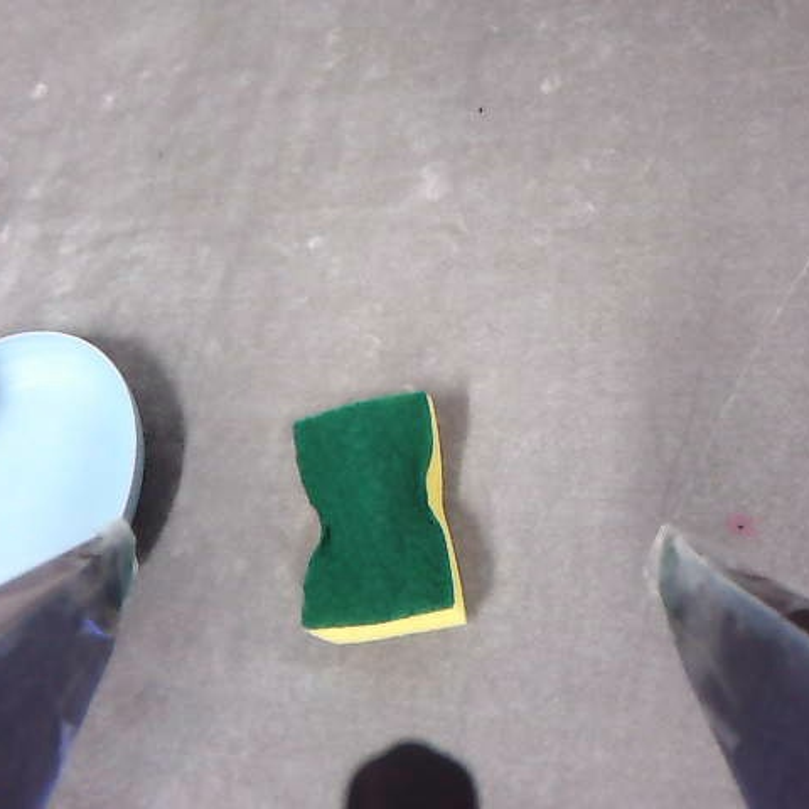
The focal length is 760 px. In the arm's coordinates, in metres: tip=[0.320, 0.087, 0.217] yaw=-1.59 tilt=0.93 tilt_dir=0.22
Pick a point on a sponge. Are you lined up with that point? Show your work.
Sponge: at (383, 580)
Where the gripper would land if lowered straight down: (548, 713)
Offset right in the picture ≈ -0.058 m
Offset up in the picture ≈ 0.048 m
Picture right, in the arm's axes = (cos(yaw), sin(yaw)) = (cos(-1.59), sin(-1.59)) = (-0.019, -1.000)
Picture up, in the arm's axes = (-sin(yaw), cos(yaw)) = (1.000, -0.019)
Move = offset right × picture right + offset up × picture up = -0.058 × (-0.019, -1.000) + 0.048 × (1.000, -0.019) = (0.049, 0.057) m
New position = tip + move = (0.320, 0.087) + (0.049, 0.057) = (0.369, 0.144) m
Distance to move = √(0.049² + 0.057²) = 0.075 m
Lined up (within 0.02 m)? 0.075 ≥ 0.02, so no
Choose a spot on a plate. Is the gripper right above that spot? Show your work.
Plate: at (9, 459)
Where the gripper would land if lowered straight down: (548, 713)
Offset right in the picture ≈ -0.298 m
Offset up in the picture ≈ 0.146 m
Picture right, in the arm's axes = (cos(yaw), sin(yaw)) = (cos(-1.59), sin(-1.59)) = (-0.019, -1.000)
Picture up, in the arm's axes = (-sin(yaw), cos(yaw)) = (1.000, -0.019)
Move = offset right × picture right + offset up × picture up = -0.298 × (-0.019, -1.000) + 0.146 × (1.000, -0.019) = (0.152, 0.295) m
New position = tip + move = (0.320, 0.087) + (0.152, 0.295) = (0.472, 0.382) m
Distance to move = √(0.152² + 0.295²) = 0.332 m
Lined up (within 0.02 m)? 0.332 ≥ 0.02, so no
